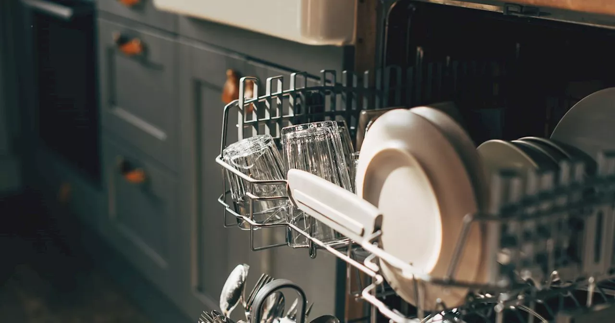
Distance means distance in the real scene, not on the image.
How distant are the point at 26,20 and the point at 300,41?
178 centimetres

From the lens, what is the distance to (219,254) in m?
1.49

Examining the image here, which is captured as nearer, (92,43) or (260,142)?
(260,142)

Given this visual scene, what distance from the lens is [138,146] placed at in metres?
1.77

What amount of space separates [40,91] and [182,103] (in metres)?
1.20

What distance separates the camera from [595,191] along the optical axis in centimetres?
56

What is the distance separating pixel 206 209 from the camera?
4.95ft

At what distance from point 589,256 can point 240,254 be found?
939 millimetres

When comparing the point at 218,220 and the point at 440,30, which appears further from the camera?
the point at 218,220

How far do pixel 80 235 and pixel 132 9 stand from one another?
1.02 m

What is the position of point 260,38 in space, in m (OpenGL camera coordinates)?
(-0.08, 0.22, -1.22)

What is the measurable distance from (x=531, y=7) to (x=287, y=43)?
52cm

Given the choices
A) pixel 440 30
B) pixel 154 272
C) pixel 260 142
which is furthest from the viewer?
pixel 154 272

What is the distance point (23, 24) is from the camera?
8.08 ft

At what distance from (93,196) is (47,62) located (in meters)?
0.58

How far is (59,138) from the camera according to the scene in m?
2.42

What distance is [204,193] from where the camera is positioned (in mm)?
1510

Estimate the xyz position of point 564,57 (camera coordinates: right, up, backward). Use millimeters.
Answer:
(342, 138, -907)

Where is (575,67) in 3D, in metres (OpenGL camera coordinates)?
(0.35, 0.12, -0.90)

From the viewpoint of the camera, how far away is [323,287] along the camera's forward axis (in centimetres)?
113

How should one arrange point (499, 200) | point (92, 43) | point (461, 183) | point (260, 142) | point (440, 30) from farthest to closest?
point (92, 43) → point (440, 30) → point (260, 142) → point (461, 183) → point (499, 200)

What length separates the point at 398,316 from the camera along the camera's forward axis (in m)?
0.56

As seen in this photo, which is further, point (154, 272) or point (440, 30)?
point (154, 272)
